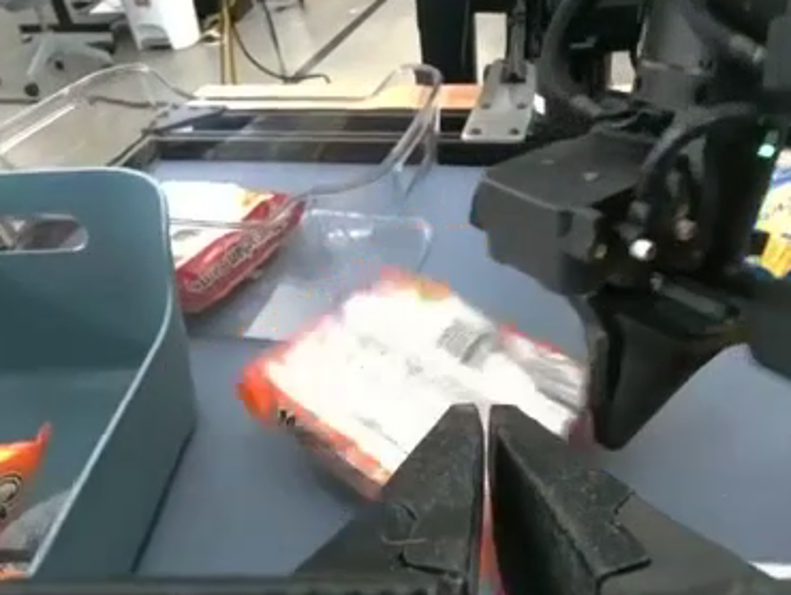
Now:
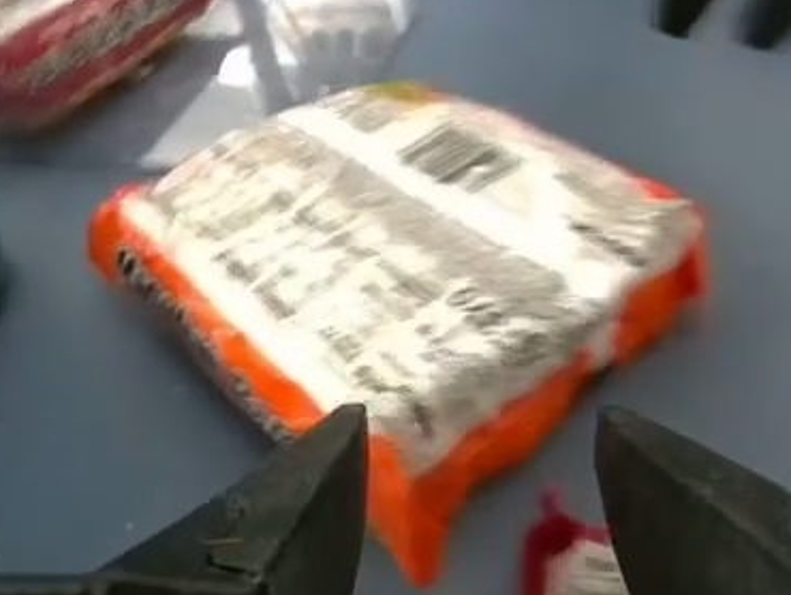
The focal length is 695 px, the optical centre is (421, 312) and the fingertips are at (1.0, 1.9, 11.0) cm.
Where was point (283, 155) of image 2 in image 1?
[361, 340]
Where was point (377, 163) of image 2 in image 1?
[416, 346]
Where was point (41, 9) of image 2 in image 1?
[207, 241]
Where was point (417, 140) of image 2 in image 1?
[439, 332]
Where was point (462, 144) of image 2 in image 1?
[465, 334]
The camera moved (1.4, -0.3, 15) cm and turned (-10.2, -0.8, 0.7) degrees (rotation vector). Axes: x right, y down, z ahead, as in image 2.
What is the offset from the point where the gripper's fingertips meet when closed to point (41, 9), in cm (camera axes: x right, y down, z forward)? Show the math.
Match in image 1: (207, 241)
Lens distortion: small
With the camera's turn undone = (207, 241) rotated by (10.2, 0.8, -0.7) degrees = (209, 116)
Parallax in x = 209 - 41 = 168 px
Pixels from centre = 209 - 421 = -212 px
Depth = (focal length · move right - pixels from centre · move ahead) / parallax = (695 · 1.4 - (-212) · 15) / 168 = (973 - (-3180)) / 168 = 4153 / 168 = 24.7 cm
Right of the camera ≈ -13.7 cm
Down from the camera ≈ -10.9 cm
Offset = (right, down, depth) - fingertips = (-13.7, -10.9, 24.7) - (1.0, 1.9, 11.0) = (-14.7, -12.8, 13.7) cm
Between the fingers? no
